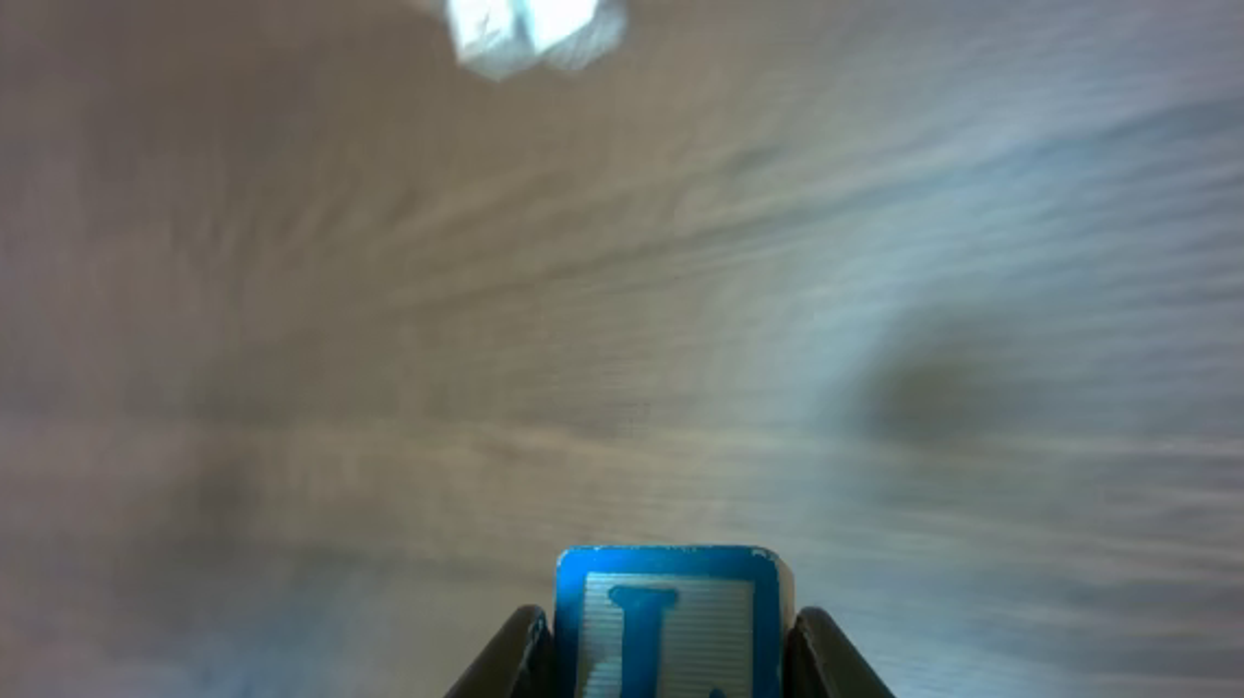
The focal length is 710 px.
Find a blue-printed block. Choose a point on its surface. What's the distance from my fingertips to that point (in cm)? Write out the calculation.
Where the fingertips would meet: at (666, 649), depth ≈ 9.5 cm
Blue-printed block: at (671, 614), depth ≈ 8.5 cm
Ahead = object depth − fingertip depth = 8.5 − 9.5 = -1.0 cm
Right of the fingertips ≈ 0.1 cm
Down from the fingertips ≈ -0.8 cm
Total distance = √(ahead² + right² + down²) = √((-1.0)² + 0.1² + (-0.8)²) = 1.3 cm
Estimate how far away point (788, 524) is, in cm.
30.7
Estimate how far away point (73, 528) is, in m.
0.490
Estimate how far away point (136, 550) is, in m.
0.468
